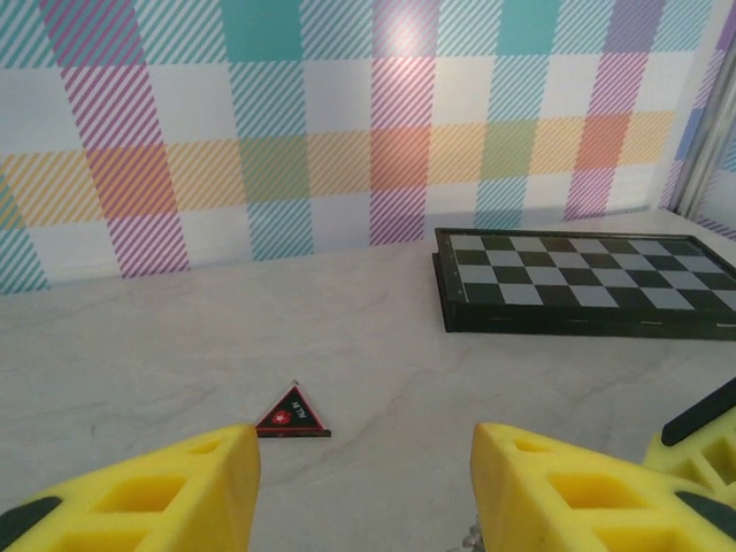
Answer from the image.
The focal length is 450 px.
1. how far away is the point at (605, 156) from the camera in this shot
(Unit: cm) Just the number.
74.5
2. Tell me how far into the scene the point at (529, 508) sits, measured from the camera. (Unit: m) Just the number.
0.065
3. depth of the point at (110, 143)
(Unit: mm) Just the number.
525
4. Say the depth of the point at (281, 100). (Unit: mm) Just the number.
557
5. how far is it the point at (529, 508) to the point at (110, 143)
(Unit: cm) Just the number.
59.1
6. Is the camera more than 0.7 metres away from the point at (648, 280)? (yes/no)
no
